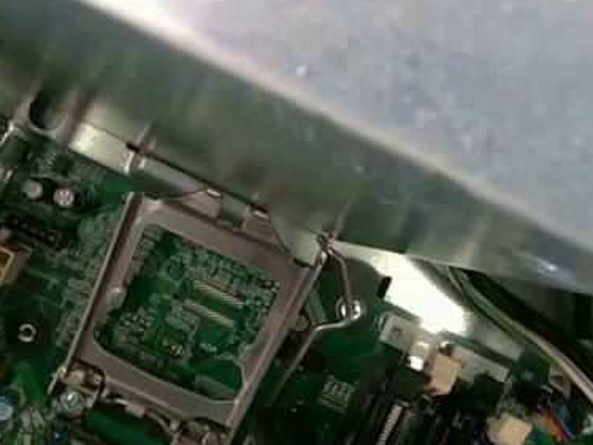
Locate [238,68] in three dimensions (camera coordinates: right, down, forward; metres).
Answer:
(-0.003, -0.008, 0.032)

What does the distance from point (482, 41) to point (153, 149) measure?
144 millimetres

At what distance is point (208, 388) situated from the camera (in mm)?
174

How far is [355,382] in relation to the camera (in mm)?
179

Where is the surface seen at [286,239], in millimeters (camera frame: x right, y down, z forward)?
(-3, 5, 177)

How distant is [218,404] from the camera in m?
0.172

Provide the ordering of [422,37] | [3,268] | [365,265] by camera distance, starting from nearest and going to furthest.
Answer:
[422,37] → [3,268] → [365,265]

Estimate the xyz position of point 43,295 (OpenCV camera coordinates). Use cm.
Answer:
(-6.9, 2.0, 16.8)

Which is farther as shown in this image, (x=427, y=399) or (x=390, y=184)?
(x=427, y=399)

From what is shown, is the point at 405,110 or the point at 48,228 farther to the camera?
the point at 48,228

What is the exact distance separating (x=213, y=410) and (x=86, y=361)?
0.037 metres

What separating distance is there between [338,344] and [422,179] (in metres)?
0.145

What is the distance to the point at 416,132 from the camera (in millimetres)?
33

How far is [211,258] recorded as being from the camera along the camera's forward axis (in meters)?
0.174

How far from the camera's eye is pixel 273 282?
0.175 metres

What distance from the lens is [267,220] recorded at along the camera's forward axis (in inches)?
6.74

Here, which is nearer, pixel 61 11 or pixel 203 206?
pixel 61 11

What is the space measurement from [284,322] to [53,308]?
0.209 feet

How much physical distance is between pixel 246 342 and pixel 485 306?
0.218 feet

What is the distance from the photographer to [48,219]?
0.548ft

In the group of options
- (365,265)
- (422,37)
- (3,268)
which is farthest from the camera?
(365,265)

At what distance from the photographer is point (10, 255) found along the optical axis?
0.526ft
